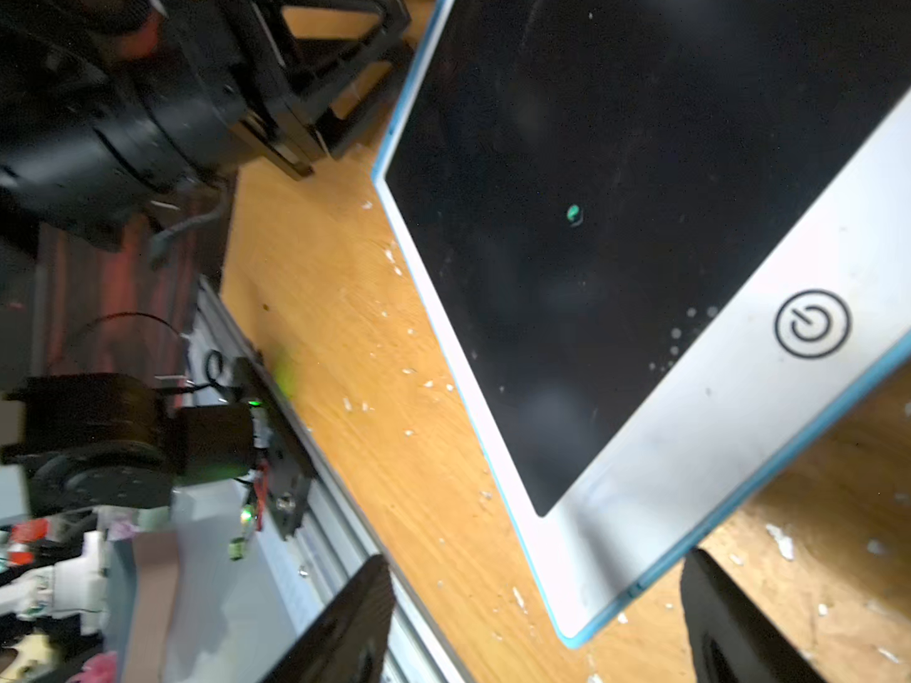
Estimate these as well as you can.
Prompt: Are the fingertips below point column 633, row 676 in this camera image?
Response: no

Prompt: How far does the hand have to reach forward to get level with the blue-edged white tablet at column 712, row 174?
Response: around 1.4 in

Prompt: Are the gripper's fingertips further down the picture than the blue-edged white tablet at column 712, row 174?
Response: yes

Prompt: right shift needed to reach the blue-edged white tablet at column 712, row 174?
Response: yes

